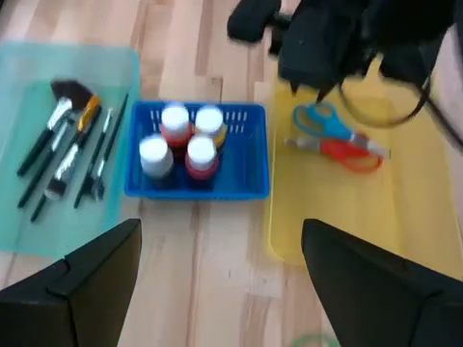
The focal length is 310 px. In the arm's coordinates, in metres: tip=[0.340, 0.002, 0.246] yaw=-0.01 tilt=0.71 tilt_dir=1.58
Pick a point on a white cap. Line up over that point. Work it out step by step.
White cap: pixel (202, 146)
Where the gripper would land: (207, 275)
Gap right in the image ~ -0.007 m
Gap up in the image ~ 0.112 m
Image right, in the arm's axes = (cos(yaw), sin(yaw)) = (cos(-0.01), sin(-0.01)) = (1.000, -0.010)
Image up, in the arm's axes = (-sin(yaw), cos(yaw)) = (0.010, 1.000)
Move = gap right * image right + gap up * image up = -0.007 * (1.000, -0.010) + 0.112 * (0.010, 1.000) = (-0.006, 0.112) m
New position = tip + move = (0.340, 0.002) + (-0.006, 0.112) = (0.334, 0.114) m
Length of the move = sqrt((-0.006)**2 + 0.112**2) = 0.112 m
Already lined up (within 0.02 m)? 0.112 >= 0.02, so no
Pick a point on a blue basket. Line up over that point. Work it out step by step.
Blue basket: pixel (242, 174)
Where the gripper would land: (207, 275)
Gap right in the image ~ 0.045 m
Gap up in the image ~ 0.120 m
Image right, in the arm's axes = (cos(yaw), sin(yaw)) = (cos(-0.01), sin(-0.01)) = (1.000, -0.010)
Image up, in the arm's axes = (-sin(yaw), cos(yaw)) = (0.010, 1.000)
Move = gap right * image right + gap up * image up = 0.045 * (1.000, -0.010) + 0.120 * (0.010, 1.000) = (0.046, 0.120) m
New position = tip + move = (0.340, 0.002) + (0.046, 0.120) = (0.386, 0.122) m
Length of the move = sqrt(0.046**2 + 0.120**2) = 0.129 m
Already lined up (within 0.02 m)? 0.129 >= 0.02, so no
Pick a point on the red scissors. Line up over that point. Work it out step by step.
Red scissors: pixel (362, 162)
Where the gripper would land: (207, 275)
Gap right in the image ~ 0.199 m
Gap up in the image ~ 0.137 m
Image right, in the arm's axes = (cos(yaw), sin(yaw)) = (cos(-0.01), sin(-0.01)) = (1.000, -0.010)
Image up, in the arm's axes = (-sin(yaw), cos(yaw)) = (0.010, 1.000)
Move = gap right * image right + gap up * image up = 0.199 * (1.000, -0.010) + 0.137 * (0.010, 1.000) = (0.200, 0.135) m
New position = tip + move = (0.340, 0.002) + (0.200, 0.135) = (0.540, 0.137) m
Length of the move = sqrt(0.200**2 + 0.135**2) = 0.241 m
Already lined up (within 0.02 m)? 0.241 >= 0.02, so no
